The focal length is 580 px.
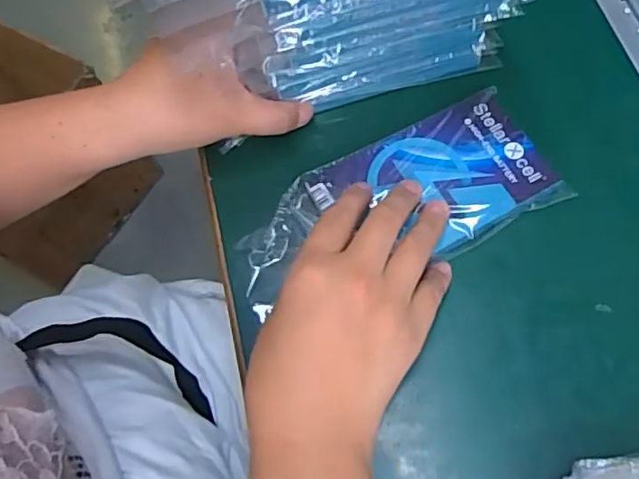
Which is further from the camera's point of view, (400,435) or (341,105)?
(341,105)

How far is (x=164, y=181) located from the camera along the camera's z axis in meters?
1.21

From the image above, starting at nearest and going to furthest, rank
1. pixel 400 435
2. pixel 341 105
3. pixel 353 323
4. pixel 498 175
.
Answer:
1. pixel 353 323
2. pixel 400 435
3. pixel 498 175
4. pixel 341 105

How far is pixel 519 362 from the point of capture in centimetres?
32.0

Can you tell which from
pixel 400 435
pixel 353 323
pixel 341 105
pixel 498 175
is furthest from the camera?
pixel 341 105

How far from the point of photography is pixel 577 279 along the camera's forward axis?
328mm

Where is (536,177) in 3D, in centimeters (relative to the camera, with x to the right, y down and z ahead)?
(13.0, -3.7, 33.9)

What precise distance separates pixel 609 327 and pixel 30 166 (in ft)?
1.10

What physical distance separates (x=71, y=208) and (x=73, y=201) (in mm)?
12

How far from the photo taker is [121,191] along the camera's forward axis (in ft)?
3.83

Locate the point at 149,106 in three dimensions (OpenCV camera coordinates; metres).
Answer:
(-0.095, -0.075, 0.330)

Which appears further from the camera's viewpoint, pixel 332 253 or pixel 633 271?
pixel 633 271

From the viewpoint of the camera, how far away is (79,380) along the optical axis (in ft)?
1.21

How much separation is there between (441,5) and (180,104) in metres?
0.16

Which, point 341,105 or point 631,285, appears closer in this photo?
point 631,285

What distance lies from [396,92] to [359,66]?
47mm

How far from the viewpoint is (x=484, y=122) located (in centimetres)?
35.5

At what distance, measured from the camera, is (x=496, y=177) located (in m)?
0.34

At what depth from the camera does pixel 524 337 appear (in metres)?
0.32

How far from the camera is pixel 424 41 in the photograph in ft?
1.11

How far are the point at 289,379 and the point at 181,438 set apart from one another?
0.15 metres

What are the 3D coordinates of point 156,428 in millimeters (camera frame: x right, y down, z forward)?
(-98, 113, 368)

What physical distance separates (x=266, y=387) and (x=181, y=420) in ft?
0.47
